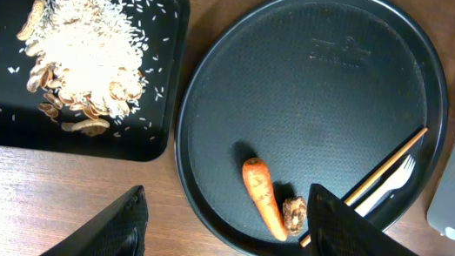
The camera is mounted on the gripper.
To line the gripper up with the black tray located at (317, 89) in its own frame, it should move 0.11 m to the right and 0.07 m down.
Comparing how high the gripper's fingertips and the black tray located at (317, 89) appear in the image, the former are lower.
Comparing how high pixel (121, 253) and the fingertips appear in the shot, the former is lower.
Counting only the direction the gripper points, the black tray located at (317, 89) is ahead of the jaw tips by 0.25 m.
